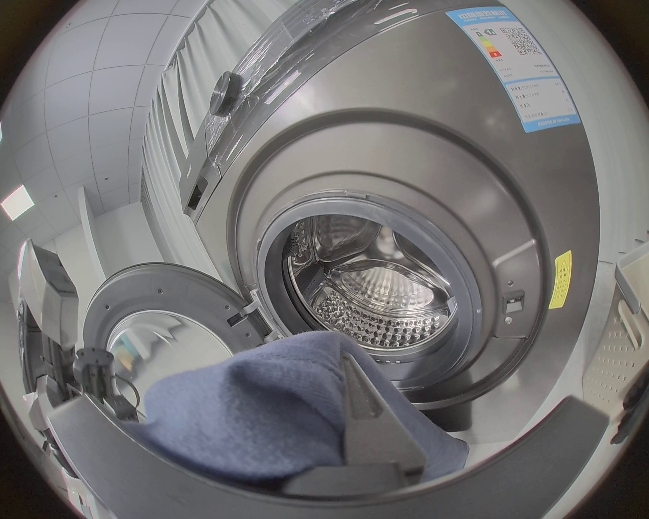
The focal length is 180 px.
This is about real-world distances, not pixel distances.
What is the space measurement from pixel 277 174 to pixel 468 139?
7.32 inches

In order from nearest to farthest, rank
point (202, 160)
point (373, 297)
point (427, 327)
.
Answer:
point (202, 160) < point (427, 327) < point (373, 297)

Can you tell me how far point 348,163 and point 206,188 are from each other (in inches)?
10.12

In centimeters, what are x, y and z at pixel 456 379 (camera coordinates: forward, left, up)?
(17.2, -17.6, -16.2)

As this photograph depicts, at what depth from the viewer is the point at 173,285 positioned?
25.2cm

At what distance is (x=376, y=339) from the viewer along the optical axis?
0.422 m

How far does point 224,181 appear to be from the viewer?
0.224 m

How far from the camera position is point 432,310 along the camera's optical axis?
1.491 ft

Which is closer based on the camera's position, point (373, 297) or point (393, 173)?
point (393, 173)

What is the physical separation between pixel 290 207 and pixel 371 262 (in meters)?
0.370

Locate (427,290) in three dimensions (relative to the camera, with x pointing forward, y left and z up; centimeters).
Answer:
(45.5, -29.0, -9.0)

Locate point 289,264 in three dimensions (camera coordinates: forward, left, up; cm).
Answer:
(35.0, 7.2, -1.1)

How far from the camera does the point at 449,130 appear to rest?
0.089 m

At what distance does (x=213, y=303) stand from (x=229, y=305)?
1.23 inches

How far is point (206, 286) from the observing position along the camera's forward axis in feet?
0.922

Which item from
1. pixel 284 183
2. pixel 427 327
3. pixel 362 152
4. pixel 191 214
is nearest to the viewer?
pixel 362 152

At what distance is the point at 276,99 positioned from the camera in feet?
0.436

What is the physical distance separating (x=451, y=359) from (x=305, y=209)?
246mm

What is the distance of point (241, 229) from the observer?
270 mm

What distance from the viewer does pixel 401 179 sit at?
0.426 ft

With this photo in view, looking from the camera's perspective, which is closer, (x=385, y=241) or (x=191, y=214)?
(x=191, y=214)

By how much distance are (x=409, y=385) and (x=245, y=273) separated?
0.344 meters

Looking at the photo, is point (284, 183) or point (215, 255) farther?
point (215, 255)
